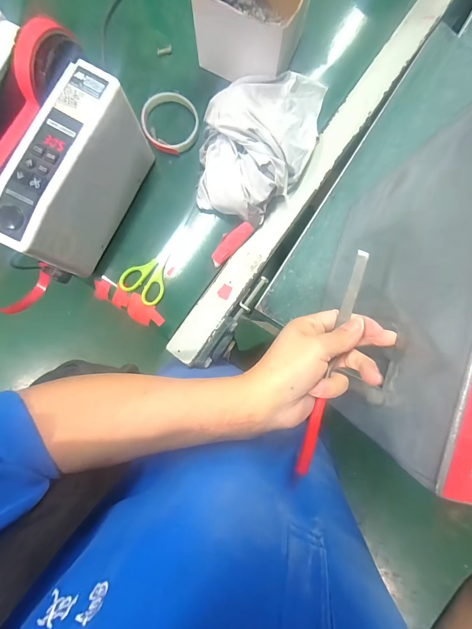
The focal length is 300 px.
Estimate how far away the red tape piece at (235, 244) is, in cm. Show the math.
Edges: (212, 261), (250, 223)
Physical size ~ 8.1 cm
Apparent size = sqrt((250 - 212)**2 + (261 - 223)**2) = 54 px
Depth = focal length * physical size / apparent size = 300 * 8.1 / 54 = 45.0 cm
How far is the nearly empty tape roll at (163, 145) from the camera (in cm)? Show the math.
Edges: (170, 92), (170, 154)
Physical size ~ 9.5 cm
Apparent size = 154 - 92 = 62 px
Depth = focal length * physical size / apparent size = 300 * 9.5 / 62 = 46.0 cm
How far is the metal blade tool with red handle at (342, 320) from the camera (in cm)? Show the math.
Edges: (363, 251), (299, 477)
Physical size ~ 18.7 cm
Apparent size = sqrt((363 - 299)**2 + (477 - 251)**2) = 235 px
Depth = focal length * physical size / apparent size = 300 * 18.7 / 235 = 23.9 cm
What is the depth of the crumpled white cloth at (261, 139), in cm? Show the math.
Edges: (257, 77), (257, 225)
Physical size ~ 21.8 cm
Apparent size = 225 - 77 = 148 px
Depth = focal length * physical size / apparent size = 300 * 21.8 / 148 = 44.2 cm
